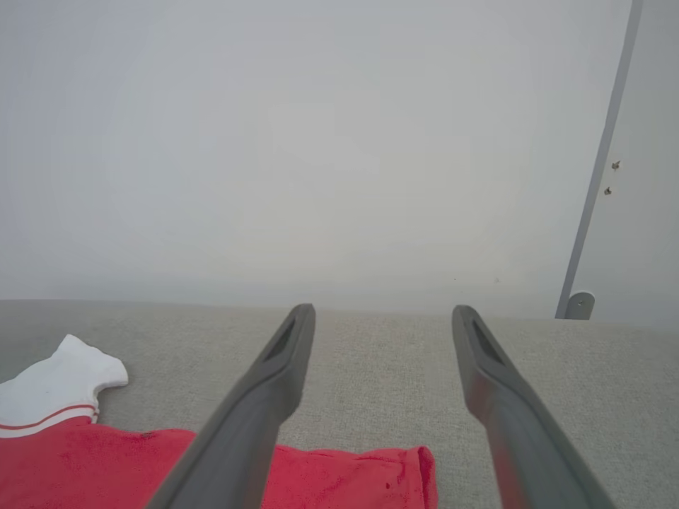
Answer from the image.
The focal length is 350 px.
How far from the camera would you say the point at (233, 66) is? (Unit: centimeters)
Somewhere near 47 cm.
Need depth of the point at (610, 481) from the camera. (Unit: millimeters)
I'd estimate 195 mm.
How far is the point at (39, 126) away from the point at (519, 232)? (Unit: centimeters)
Just about 73 cm.
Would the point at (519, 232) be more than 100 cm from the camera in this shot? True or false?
false
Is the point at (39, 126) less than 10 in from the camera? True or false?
false
